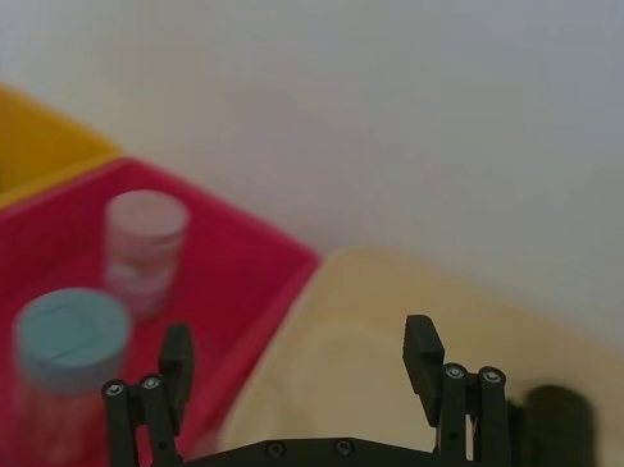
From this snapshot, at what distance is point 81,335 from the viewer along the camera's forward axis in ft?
0.73

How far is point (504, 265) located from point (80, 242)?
1.079 feet

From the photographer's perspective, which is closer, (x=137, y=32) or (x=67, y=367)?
(x=67, y=367)

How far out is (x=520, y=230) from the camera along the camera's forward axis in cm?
39.4

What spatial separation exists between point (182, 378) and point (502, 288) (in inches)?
12.94

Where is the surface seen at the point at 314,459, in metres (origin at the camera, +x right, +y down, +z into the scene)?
(0.000, 0.049, 0.109)

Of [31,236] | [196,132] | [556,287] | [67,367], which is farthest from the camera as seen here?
[196,132]

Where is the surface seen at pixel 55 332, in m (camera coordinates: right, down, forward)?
(-0.117, 0.045, 0.222)

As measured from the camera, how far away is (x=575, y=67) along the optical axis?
1.102 feet

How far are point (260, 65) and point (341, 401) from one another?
270mm

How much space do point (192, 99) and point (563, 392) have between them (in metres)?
0.39

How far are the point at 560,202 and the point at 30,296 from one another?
0.38 meters

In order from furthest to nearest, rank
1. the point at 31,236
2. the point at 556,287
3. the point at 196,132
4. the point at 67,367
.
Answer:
the point at 196,132
the point at 556,287
the point at 31,236
the point at 67,367

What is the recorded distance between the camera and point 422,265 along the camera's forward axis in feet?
1.26

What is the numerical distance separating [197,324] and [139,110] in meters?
0.24

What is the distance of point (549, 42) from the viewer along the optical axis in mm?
334

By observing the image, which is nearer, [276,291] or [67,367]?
[67,367]

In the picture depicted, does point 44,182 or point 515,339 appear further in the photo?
point 515,339

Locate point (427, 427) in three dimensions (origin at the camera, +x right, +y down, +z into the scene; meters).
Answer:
(0.081, 0.138, 0.362)

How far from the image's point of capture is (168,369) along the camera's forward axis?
0.509ft

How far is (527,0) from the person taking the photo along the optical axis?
0.33 meters

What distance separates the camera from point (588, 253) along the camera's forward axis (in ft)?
1.27

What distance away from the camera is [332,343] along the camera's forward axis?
0.39m
